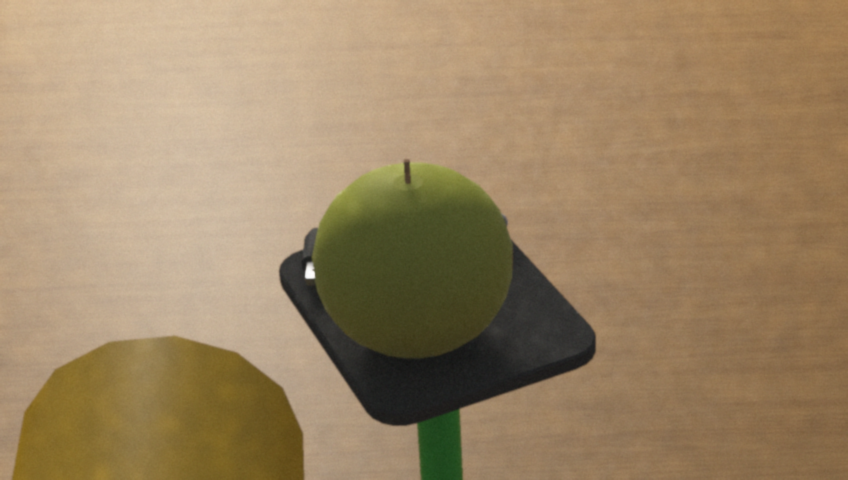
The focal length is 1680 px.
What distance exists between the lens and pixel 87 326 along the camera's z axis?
1.056m

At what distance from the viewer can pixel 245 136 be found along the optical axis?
1.240 m

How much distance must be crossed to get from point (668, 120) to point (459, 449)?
0.522 m

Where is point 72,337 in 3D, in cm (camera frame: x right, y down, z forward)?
(-22.0, 6.1, 104.8)

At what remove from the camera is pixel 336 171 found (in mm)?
1194

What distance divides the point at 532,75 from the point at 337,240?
2.163ft

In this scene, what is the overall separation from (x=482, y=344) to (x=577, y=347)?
0.039 metres

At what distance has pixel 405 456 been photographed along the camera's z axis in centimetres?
94.2

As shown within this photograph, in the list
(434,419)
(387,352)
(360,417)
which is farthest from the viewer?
(360,417)

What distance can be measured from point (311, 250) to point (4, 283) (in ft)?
1.384

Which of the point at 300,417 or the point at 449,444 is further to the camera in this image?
the point at 300,417

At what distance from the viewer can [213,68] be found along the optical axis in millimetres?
1329

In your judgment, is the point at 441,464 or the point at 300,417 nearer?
the point at 441,464

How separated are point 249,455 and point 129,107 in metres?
0.930

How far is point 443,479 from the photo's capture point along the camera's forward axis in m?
0.773

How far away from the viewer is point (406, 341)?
2.170 ft

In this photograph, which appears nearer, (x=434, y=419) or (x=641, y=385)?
(x=434, y=419)

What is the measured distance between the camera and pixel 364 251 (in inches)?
25.61

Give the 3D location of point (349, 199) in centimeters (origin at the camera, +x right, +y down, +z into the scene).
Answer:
(-3.0, -1.6, 66.7)

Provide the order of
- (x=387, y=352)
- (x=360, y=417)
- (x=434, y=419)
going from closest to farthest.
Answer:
1. (x=387, y=352)
2. (x=434, y=419)
3. (x=360, y=417)

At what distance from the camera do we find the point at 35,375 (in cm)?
101.8

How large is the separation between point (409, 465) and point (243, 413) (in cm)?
54.8

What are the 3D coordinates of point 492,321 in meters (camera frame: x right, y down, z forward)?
(0.029, 0.035, 0.712)
